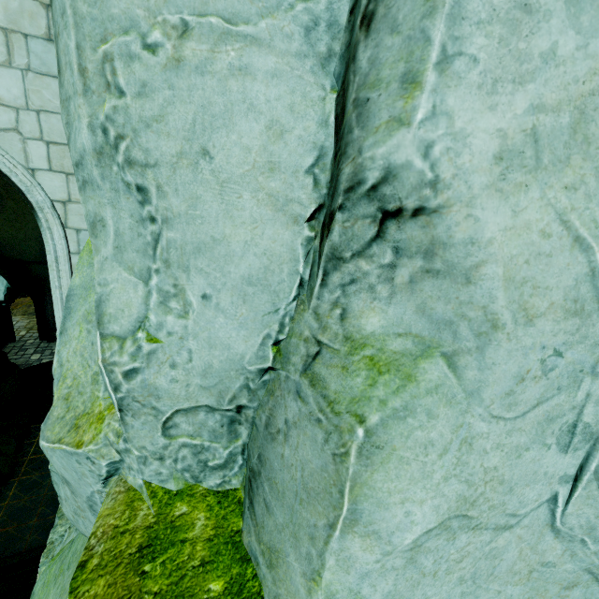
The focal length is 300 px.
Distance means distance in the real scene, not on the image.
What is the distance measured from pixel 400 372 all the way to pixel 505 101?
0.70m

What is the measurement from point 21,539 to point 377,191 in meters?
18.2

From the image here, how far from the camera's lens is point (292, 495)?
36.8 inches

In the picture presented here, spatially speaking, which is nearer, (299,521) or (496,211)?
(496,211)

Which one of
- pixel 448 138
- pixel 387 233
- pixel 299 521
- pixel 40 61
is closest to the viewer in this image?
pixel 448 138

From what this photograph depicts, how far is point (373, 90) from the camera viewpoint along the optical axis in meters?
0.74

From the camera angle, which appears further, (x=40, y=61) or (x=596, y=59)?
(x=40, y=61)

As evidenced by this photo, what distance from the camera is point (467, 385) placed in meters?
0.81

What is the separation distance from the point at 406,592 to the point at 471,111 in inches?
50.7

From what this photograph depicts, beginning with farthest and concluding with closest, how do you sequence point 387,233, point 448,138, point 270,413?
point 270,413 > point 387,233 > point 448,138

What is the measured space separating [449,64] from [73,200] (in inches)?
222

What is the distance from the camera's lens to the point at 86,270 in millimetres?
1449

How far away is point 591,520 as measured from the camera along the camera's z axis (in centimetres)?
93

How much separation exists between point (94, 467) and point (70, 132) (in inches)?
49.6

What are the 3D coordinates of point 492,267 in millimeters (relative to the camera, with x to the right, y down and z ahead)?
(481, -80, 745)

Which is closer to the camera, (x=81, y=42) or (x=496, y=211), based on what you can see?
(x=496, y=211)

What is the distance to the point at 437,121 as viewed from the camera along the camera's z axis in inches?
26.8

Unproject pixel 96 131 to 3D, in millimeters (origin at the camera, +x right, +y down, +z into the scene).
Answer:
(-625, -518, 924)

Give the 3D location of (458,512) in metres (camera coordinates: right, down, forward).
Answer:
(0.45, 0.60, 0.84)

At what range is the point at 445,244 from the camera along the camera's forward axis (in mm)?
758

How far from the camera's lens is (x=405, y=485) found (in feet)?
2.60

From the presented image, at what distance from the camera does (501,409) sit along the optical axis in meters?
0.81

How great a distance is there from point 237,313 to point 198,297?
0.15 m
